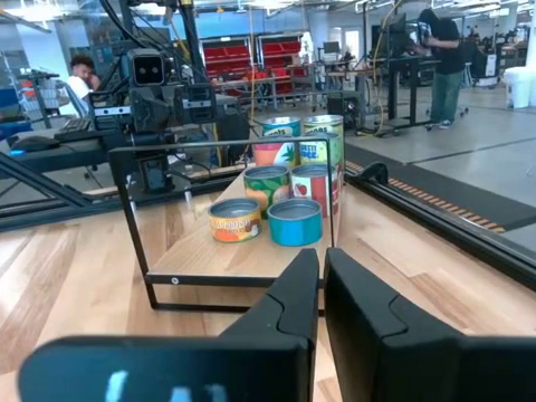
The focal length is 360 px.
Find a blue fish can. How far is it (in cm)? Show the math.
Location: (295, 213)
Edges: (269, 222), (322, 222)
Size in pixels = 322 - 269 = 53 px
True size ≈ 6.1 cm
Depth = focal length · true size / size in pixels = 360 · 6.1 / 53 = 41.4 cm
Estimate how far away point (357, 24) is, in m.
3.74
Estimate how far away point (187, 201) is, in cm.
70.7
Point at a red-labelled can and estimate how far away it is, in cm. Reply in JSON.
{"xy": [309, 174], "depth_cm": 47.1}
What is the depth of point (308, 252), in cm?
9.9
